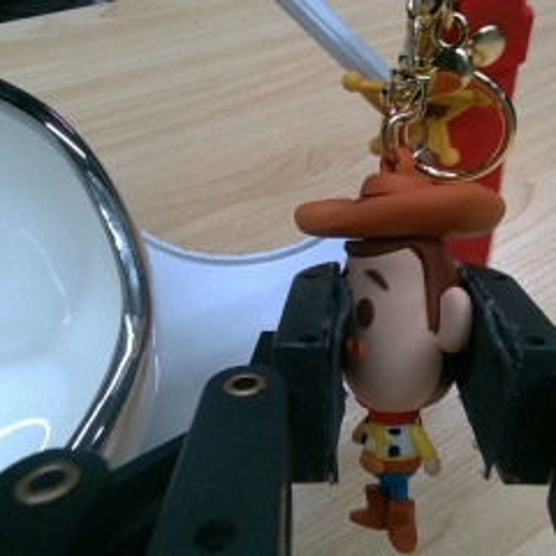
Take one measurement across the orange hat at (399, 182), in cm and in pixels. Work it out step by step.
Real size ~ 1.6 cm
Edges: (399, 149), (399, 235)
Size in the image = 235 - 149 = 86 px
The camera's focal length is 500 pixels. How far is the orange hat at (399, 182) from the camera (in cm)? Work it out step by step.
Distance = focal length * real size / size in the image = 500 * 1.6 / 86 = 9.3 cm
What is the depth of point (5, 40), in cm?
26.9
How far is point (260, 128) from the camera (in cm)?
24.3
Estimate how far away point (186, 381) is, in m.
0.155
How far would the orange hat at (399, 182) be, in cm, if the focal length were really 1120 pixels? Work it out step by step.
Distance = focal length * real size / size in the image = 1120 * 1.6 / 86 = 20.8 cm
